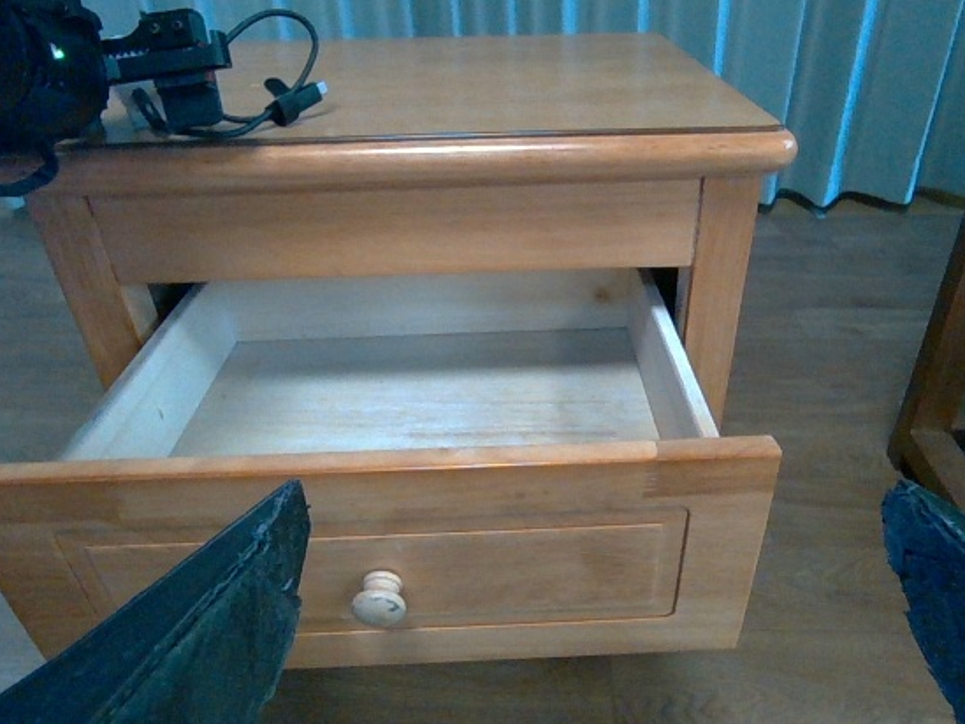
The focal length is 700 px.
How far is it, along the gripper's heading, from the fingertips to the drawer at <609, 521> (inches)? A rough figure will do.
approx. 6 in
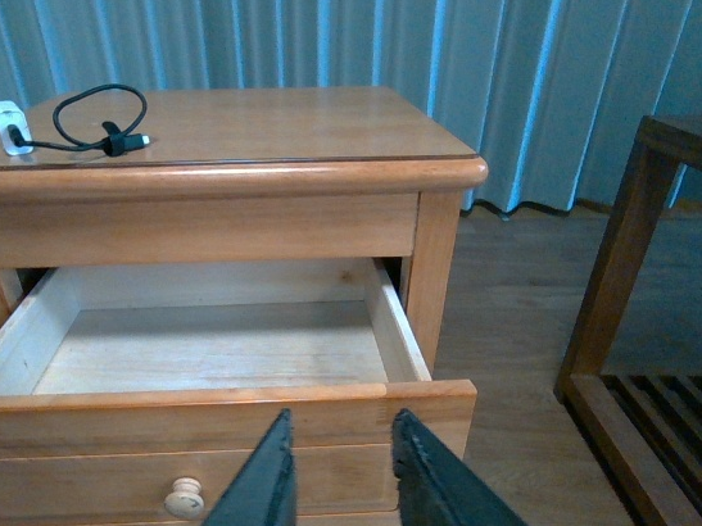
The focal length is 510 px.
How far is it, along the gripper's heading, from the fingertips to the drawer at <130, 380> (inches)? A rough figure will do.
approx. 12 in
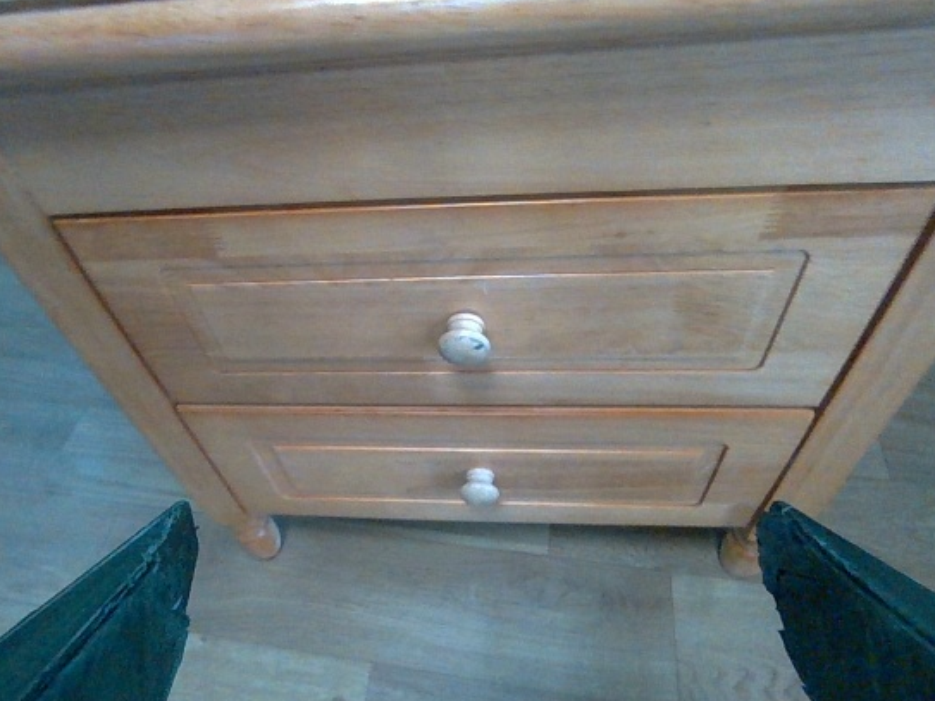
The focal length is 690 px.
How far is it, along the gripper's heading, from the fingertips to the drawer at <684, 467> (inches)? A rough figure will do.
approx. 10 in
